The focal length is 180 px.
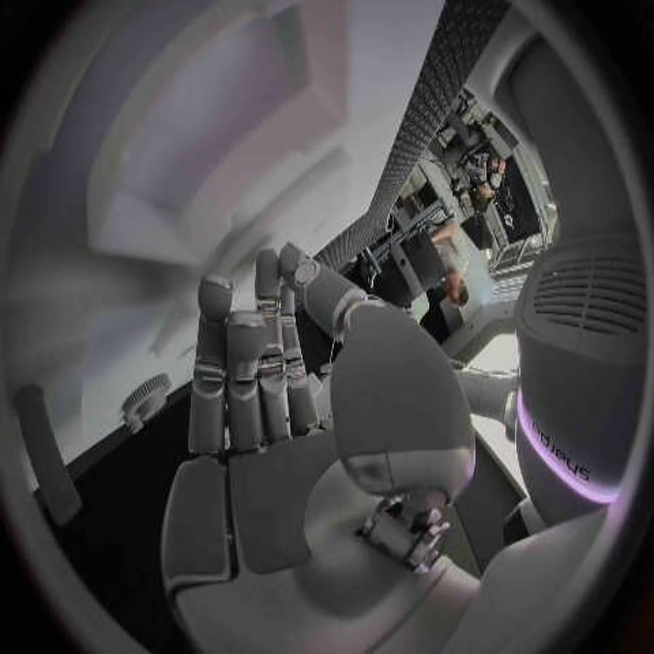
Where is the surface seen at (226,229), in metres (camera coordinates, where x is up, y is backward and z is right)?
(0.039, -0.080, -0.048)

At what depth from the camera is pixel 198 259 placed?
79mm

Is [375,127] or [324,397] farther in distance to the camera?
[324,397]

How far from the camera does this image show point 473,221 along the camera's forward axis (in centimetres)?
216.5

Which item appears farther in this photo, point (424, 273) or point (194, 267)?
point (424, 273)

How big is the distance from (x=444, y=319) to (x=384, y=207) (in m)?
3.772

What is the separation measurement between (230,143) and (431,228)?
1675mm

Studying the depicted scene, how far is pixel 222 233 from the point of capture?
0.080 metres

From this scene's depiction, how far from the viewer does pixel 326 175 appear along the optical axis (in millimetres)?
98

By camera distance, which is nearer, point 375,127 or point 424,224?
point 375,127

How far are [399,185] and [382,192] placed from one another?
6.4 centimetres

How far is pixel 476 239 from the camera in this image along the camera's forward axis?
2229 millimetres

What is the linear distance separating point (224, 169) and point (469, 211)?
11.507ft

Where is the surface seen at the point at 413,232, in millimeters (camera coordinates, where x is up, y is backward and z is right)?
(548, -1179, 669)

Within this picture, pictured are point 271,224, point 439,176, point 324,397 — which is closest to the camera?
point 271,224

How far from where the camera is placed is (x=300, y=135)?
0.061 m

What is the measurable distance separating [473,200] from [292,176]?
3108 millimetres

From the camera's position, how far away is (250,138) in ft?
0.157

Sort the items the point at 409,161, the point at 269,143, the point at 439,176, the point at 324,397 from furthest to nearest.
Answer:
the point at 439,176
the point at 324,397
the point at 409,161
the point at 269,143

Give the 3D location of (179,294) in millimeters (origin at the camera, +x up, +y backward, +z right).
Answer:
(15, -88, -84)

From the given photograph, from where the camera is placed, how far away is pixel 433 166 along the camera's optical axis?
2147mm

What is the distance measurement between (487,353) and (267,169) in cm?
333.4

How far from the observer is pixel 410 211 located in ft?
4.613
